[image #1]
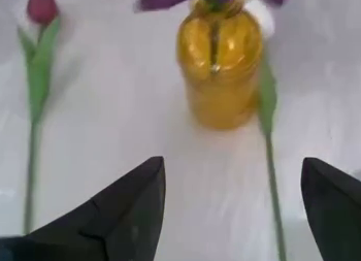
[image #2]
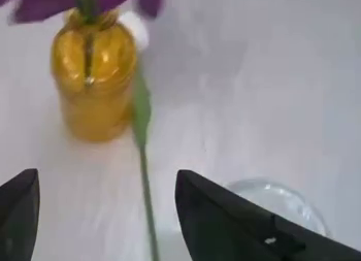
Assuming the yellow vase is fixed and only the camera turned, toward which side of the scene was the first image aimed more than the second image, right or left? left
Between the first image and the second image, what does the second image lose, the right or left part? left
